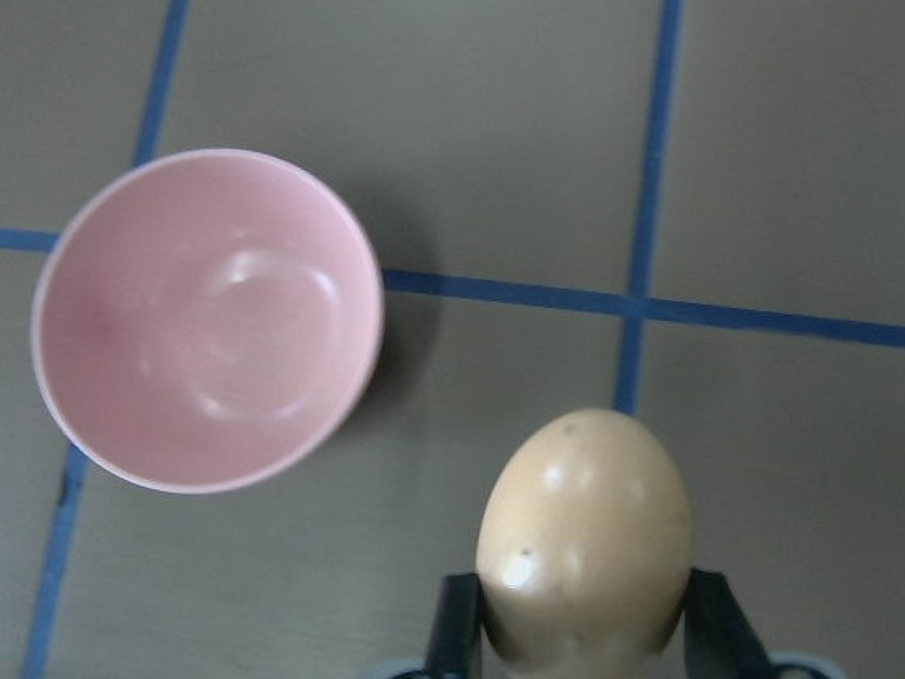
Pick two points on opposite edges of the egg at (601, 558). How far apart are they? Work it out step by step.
True size ≈ 4.2 cm
Edges: (476, 558), (690, 558)
Size in the image = 690 - 476 = 214 px
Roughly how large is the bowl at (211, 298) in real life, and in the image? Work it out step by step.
True size ≈ 12.8 cm
Edges: (33, 320), (382, 320)
Size in the image = 382 - 33 = 349 px
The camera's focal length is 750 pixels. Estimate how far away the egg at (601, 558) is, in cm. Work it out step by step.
Depth = focal length * true size / size in the image = 750 * 4.2 / 214 = 14.7 cm
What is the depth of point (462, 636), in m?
0.132
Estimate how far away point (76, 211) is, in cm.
34.5
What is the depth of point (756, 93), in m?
0.341
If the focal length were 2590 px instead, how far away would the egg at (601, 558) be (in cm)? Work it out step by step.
Depth = focal length * true size / size in the image = 2590 * 4.2 / 214 = 50.8 cm
